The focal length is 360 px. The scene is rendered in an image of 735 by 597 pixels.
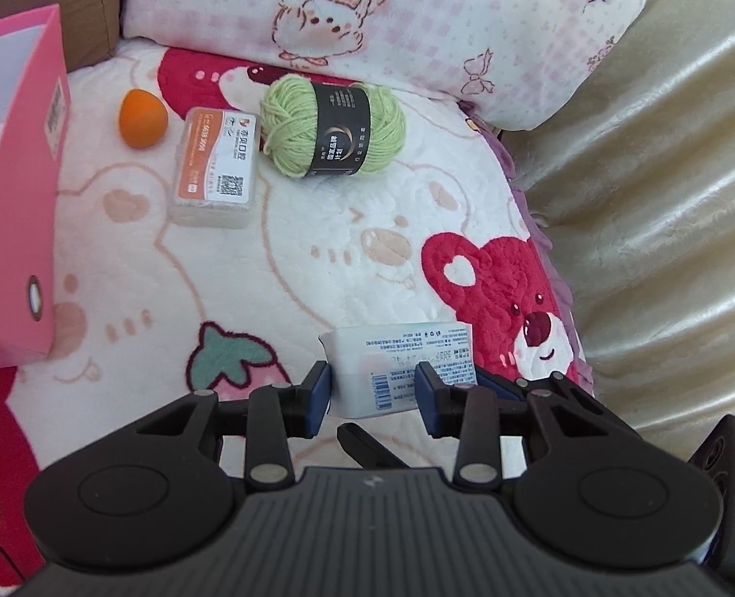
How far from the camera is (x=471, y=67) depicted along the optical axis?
1.169 feet

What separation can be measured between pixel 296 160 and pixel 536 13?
349 mm

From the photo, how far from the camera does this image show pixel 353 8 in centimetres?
25.5

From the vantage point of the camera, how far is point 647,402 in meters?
0.514

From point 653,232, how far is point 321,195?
58.7cm

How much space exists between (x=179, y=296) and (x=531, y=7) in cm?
46.4

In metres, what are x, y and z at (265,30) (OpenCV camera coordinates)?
(-0.096, -0.249, 0.253)

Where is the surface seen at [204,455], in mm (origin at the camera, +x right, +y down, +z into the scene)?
(-37, 36, 69)

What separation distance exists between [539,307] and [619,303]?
32.2 centimetres

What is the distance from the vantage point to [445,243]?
33.4cm

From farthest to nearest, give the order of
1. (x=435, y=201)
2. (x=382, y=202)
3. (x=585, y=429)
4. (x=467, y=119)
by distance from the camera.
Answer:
(x=467, y=119)
(x=435, y=201)
(x=382, y=202)
(x=585, y=429)

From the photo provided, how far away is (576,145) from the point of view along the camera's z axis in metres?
0.585

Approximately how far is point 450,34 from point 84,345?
44.5 centimetres

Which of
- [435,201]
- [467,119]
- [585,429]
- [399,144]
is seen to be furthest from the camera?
[467,119]

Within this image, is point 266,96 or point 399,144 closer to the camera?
point 266,96

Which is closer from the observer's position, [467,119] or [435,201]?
[435,201]

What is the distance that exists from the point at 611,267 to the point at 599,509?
0.668 metres

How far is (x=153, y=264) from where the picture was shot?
0.207m

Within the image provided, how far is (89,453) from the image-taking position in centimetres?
5.4

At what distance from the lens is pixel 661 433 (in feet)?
1.545

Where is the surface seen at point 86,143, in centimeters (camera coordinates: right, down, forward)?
(-22.0, -11.8, 19.2)

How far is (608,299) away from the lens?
56.0cm

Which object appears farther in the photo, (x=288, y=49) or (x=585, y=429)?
(x=288, y=49)
